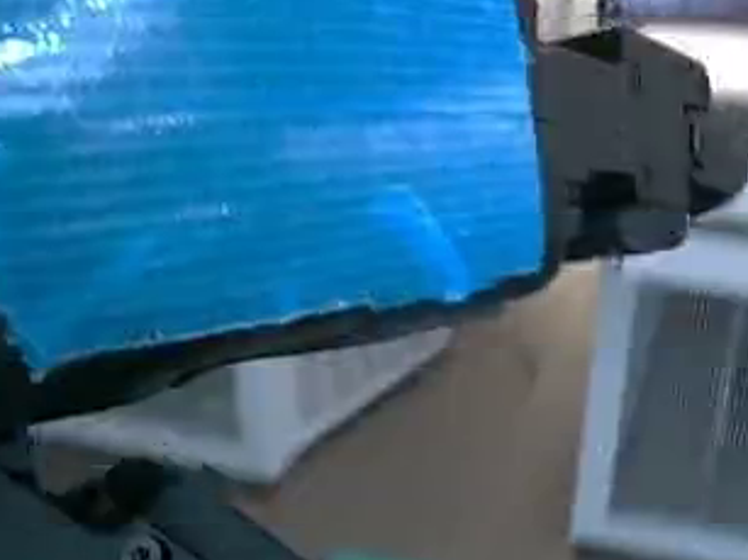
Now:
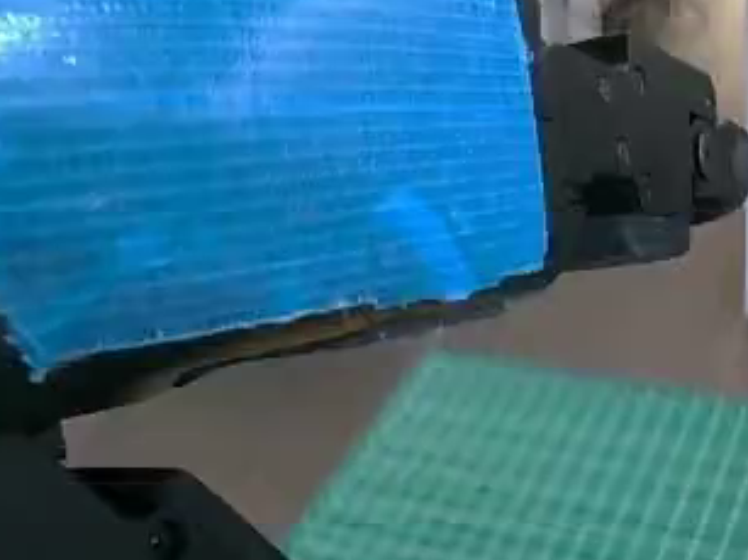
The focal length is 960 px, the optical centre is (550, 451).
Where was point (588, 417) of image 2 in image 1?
out of view
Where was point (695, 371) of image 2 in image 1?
out of view
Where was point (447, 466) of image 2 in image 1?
out of view
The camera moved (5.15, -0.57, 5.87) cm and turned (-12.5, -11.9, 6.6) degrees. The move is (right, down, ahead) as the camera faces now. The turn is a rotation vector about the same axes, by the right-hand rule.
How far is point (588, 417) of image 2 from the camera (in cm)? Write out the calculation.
Same point in image 1: out of view, so can't triangulate
Estimated depth: about 37.9 cm
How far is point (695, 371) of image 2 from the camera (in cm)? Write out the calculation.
Same point in image 1: out of view, so can't triangulate
Estimated depth: about 134.0 cm
